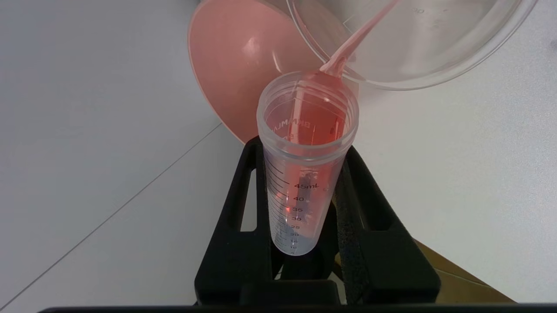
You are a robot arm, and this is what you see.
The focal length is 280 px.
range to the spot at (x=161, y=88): 31.4 centimeters
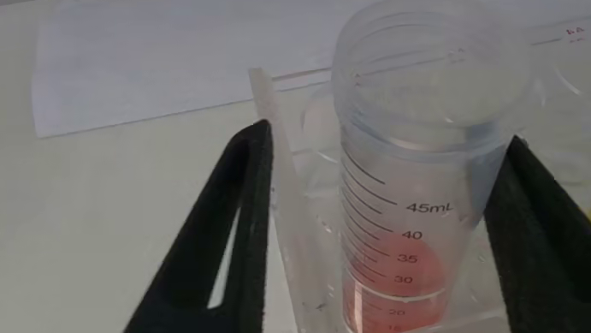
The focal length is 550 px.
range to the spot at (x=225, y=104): 25.3 centimeters
